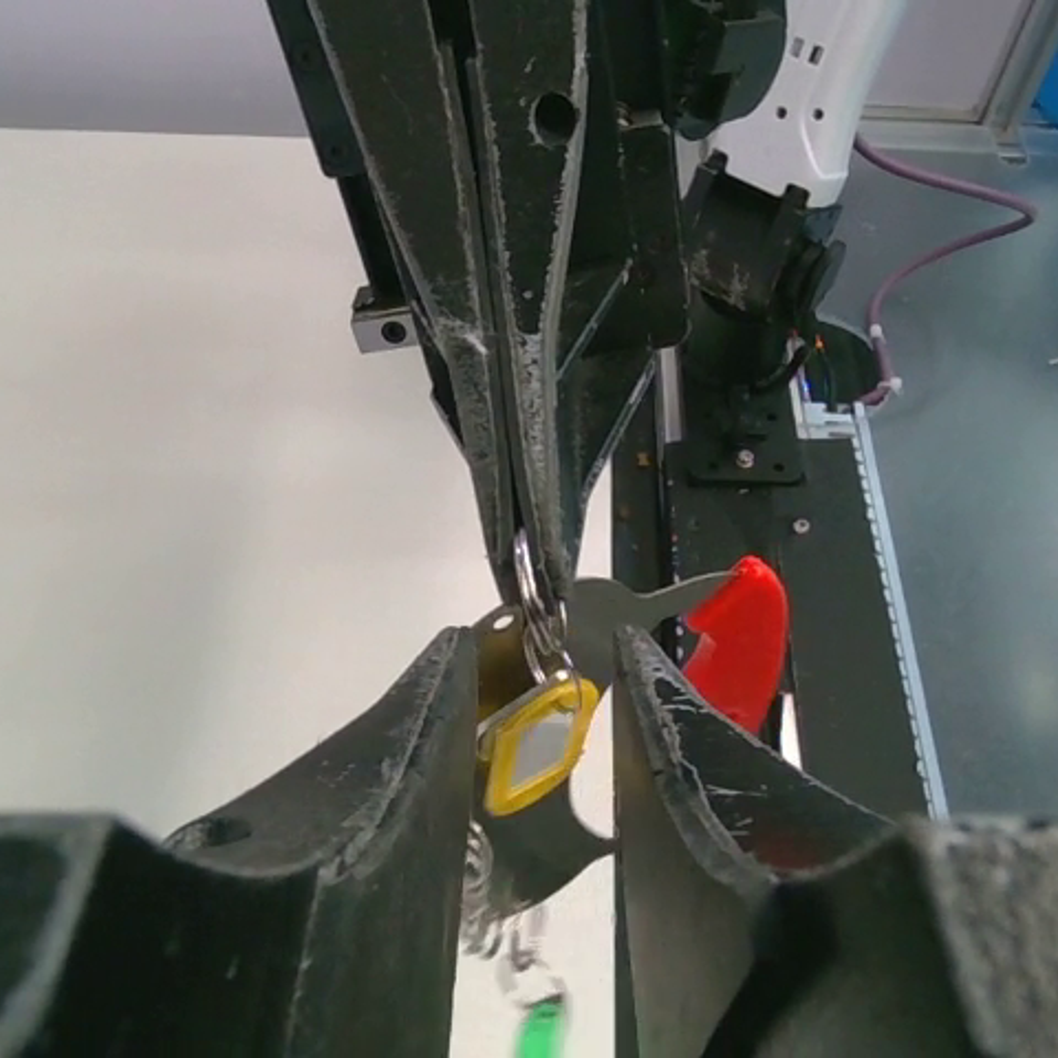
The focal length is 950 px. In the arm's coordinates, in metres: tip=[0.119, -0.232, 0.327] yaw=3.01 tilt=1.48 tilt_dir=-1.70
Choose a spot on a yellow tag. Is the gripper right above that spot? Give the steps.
Yellow tag: pixel (530, 739)
Going straight down, the gripper lands at: (541, 688)
Gap right in the picture ≈ -0.002 m
Gap up in the picture ≈ -0.005 m
Picture right, in the arm's axes = (cos(yaw), sin(yaw)) = (cos(3.01), sin(3.01)) = (-0.991, 0.131)
Picture up, in the arm's axes = (-sin(yaw), cos(yaw)) = (-0.131, -0.991)
Move = gap right × picture right + gap up × picture up = -0.002 × (-0.991, 0.131) + (-0.005) × (-0.131, -0.991) = (0.003, 0.005) m
New position = tip + move = (0.119, -0.232) + (0.003, 0.005) = (0.122, -0.227) m
Length of the move = √(0.003² + 0.005²) = 0.006 m
Lined up (within 0.02 m)? 0.006 < 0.02, so yes
